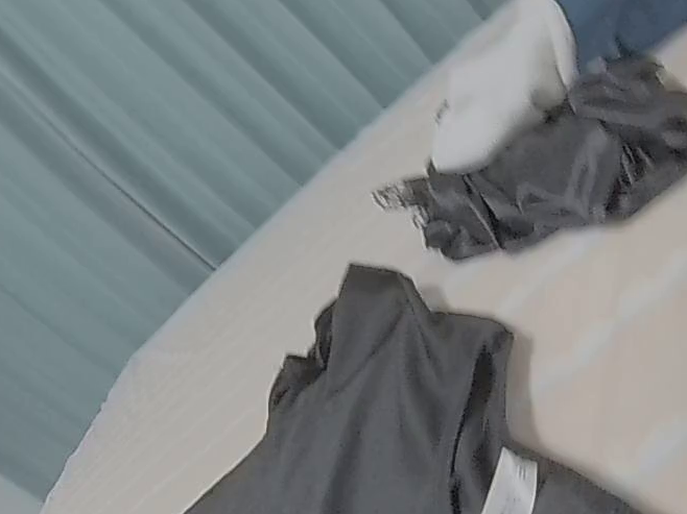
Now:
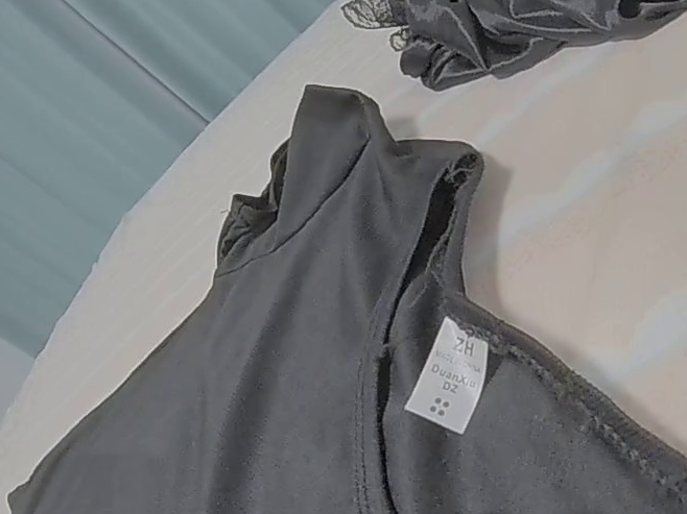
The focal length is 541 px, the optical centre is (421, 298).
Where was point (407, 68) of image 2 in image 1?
[430, 243]
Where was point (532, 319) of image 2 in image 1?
[564, 448]
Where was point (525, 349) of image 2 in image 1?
[564, 470]
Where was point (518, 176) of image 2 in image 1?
[539, 342]
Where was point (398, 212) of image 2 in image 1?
[443, 370]
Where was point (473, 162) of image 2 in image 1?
[505, 334]
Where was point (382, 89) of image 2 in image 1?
[407, 259]
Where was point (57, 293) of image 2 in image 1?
[59, 431]
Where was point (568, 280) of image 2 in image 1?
[587, 419]
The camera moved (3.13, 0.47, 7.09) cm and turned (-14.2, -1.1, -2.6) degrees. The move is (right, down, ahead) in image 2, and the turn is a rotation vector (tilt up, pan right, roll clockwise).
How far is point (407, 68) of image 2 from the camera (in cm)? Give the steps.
In image 1: (430, 243)
Lens distortion: too large to triangulate
Depth ≈ 34.9 cm
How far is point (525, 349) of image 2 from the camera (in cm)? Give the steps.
In image 1: (564, 470)
Lens distortion: too large to triangulate
Depth ≈ 14.5 cm
